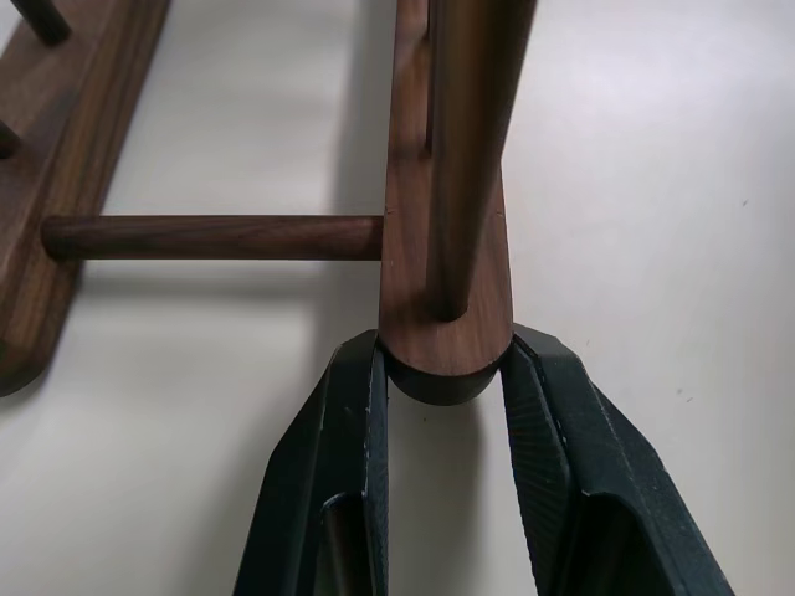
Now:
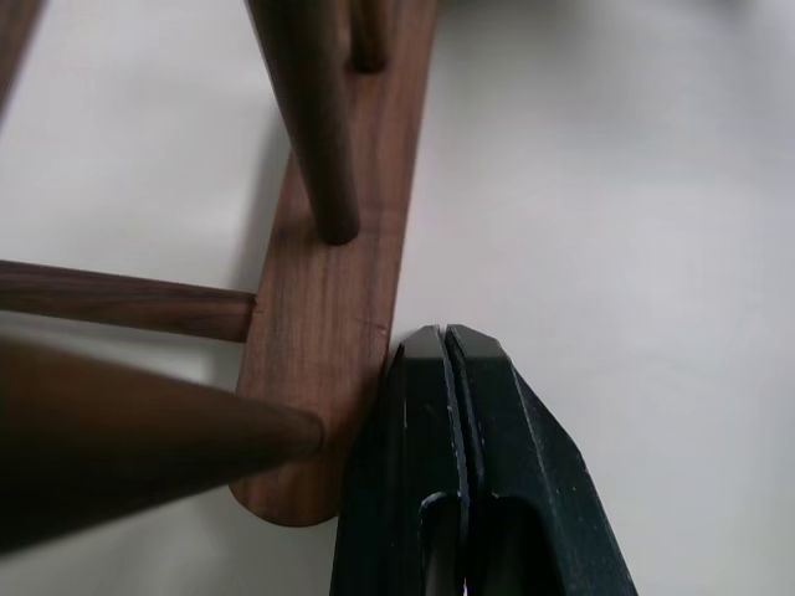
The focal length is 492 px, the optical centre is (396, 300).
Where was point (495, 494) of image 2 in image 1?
on the gripper
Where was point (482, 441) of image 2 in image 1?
on the gripper
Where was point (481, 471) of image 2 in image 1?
on the gripper
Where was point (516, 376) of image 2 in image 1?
on the gripper
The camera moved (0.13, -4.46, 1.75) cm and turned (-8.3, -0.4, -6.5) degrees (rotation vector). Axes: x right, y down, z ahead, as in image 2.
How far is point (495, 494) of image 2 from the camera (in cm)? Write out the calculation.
In image 1: it moves with the camera, so can't triangulate
Depth by eye: about 5.7 cm
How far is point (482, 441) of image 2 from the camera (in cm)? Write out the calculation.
In image 1: it moves with the camera, so can't triangulate
Depth by eye: about 6.3 cm
